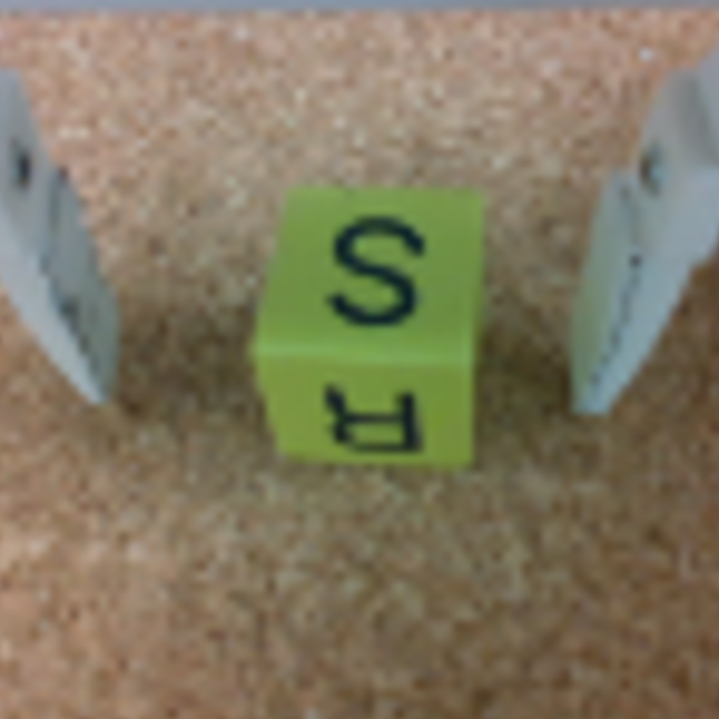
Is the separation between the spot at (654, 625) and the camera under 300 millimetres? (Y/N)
Y

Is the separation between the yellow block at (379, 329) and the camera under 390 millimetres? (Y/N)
Y

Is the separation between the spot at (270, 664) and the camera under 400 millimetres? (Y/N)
Y

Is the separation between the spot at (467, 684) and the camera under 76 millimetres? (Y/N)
N

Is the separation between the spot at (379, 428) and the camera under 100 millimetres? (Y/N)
N

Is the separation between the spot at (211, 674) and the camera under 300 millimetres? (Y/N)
Y

